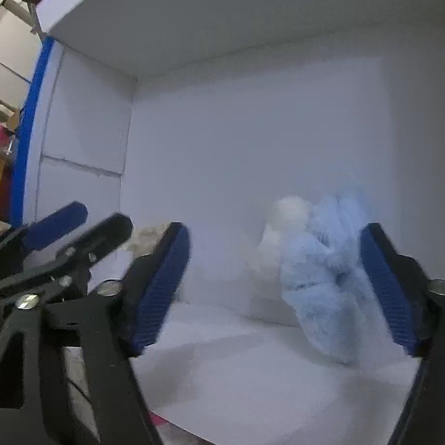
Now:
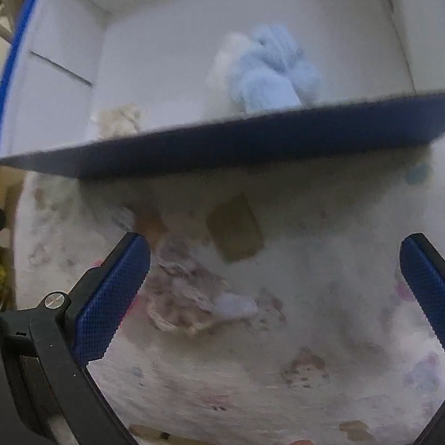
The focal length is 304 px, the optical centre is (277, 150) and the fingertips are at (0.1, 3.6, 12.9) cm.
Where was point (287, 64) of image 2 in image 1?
[353, 264]
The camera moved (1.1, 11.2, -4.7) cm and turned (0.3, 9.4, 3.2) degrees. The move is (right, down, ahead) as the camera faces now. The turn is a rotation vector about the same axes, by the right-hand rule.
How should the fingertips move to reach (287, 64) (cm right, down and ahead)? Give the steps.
In image 1: (353, 264)
Lens distortion: significant, but it mostly cancels in the depth
Without the rotation = (353, 264) rotated by (-0.3, -9.4, -3.2) degrees = (308, 260)
Disparity in y = 260 - 64 = 196 px
Pixels from centre = 260 - 150 = 110 px
Depth = (focal length * move down - pixels from centre * move ahead) / disparity = (304 * 11.2 - 110 * (-4.7)) / 196 = (3404.8 - (-517)) / 196 = 3921.8 / 196 = 20.0 cm
Right of the camera = (x - centre x) * depth / focal length = (287 - 277) * 20.0 / 304 = 0.7 cm
Down from the camera = (y - centre y) * depth / focal length = (64 - 150) * 20.0 / 304 = -5.7 cm
From the fingertips = (right, down, depth) - fingertips = (0.7, -5.7, 20.0) - (0.1, 3.6, 12.9) = (0.6, -9.3, 7.1) cm
Between the fingers? no
